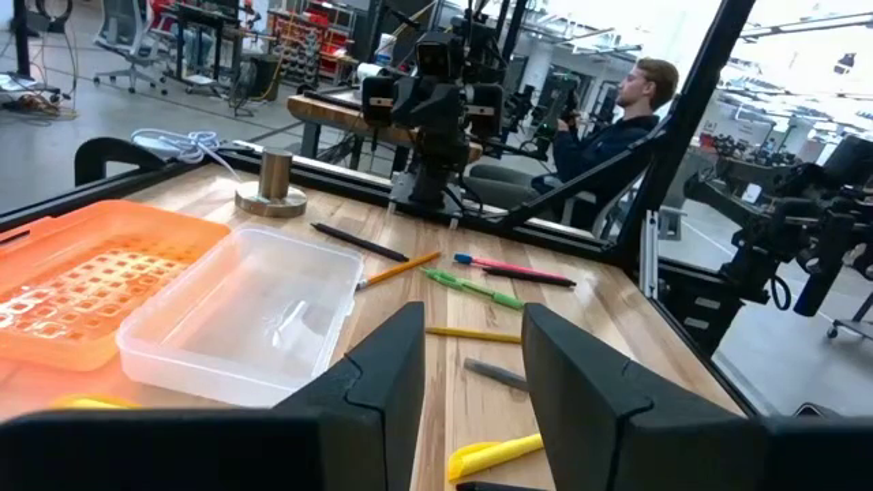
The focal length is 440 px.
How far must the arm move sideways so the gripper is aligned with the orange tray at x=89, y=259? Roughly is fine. My estimate is 33 centimeters left.
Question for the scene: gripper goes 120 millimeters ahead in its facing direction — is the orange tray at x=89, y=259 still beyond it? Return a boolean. True
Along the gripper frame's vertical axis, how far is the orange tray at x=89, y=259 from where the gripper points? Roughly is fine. The gripper should go 9 centimeters down.
